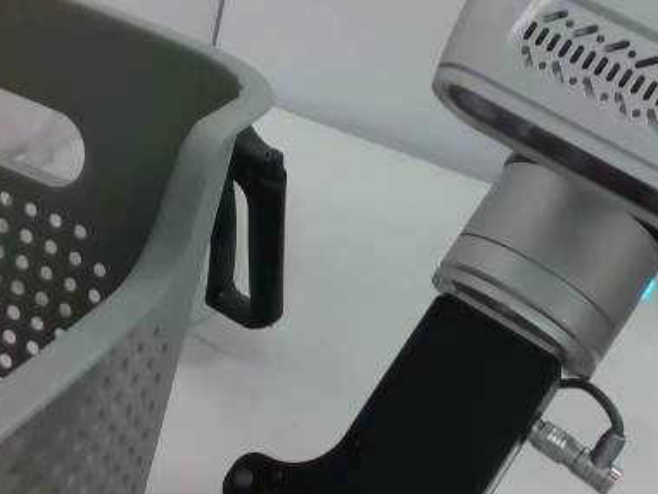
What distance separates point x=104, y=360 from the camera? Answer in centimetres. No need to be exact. 26 centimetres
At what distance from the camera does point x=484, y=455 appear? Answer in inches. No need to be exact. 11 inches
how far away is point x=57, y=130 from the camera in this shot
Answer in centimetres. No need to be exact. 69 centimetres
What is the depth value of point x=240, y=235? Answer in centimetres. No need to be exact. 59 centimetres
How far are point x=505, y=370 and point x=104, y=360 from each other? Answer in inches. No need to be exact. 4 inches
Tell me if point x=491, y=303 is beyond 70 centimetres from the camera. nope
